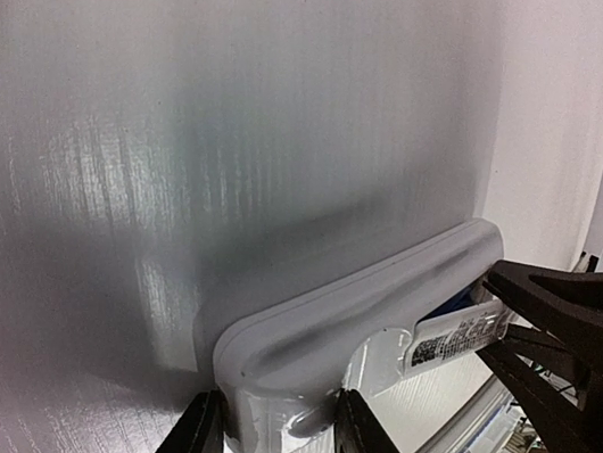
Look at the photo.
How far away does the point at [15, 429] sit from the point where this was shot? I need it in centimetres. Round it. 6 cm.
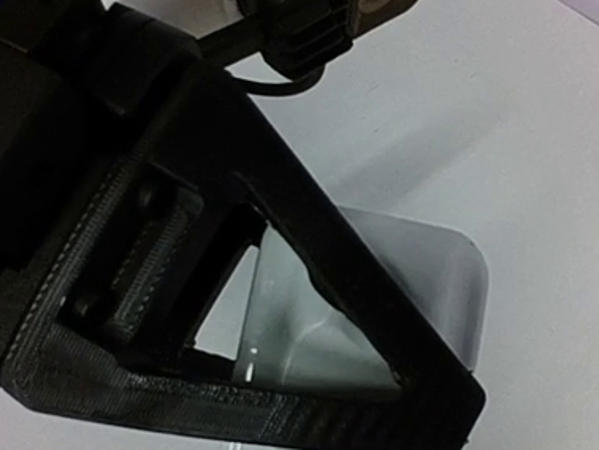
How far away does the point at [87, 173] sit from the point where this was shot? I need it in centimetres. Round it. 8 cm.
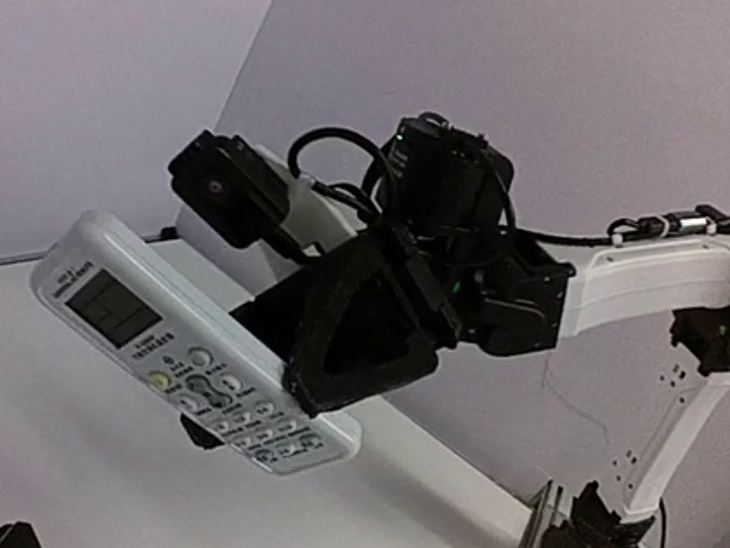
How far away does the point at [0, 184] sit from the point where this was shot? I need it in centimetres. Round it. 62 cm.
